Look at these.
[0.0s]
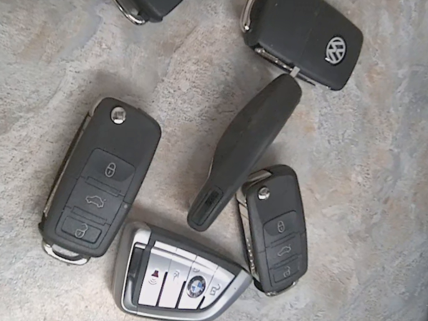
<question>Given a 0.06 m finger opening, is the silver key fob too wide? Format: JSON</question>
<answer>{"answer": false}</answer>
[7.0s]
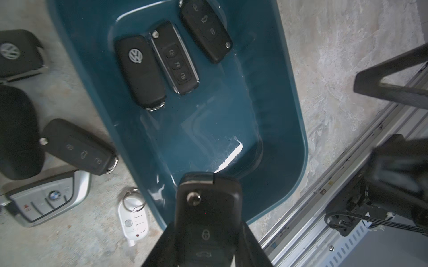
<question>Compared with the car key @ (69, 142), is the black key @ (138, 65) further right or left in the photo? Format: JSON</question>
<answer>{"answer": "right"}</answer>
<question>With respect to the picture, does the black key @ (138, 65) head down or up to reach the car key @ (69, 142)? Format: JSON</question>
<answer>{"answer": "down"}</answer>
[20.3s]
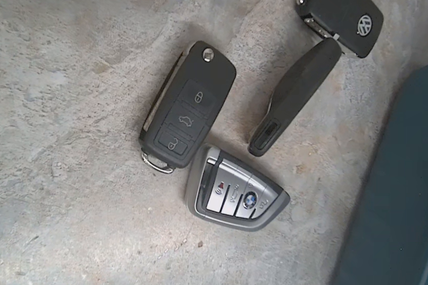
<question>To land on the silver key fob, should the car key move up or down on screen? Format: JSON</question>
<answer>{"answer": "down"}</answer>
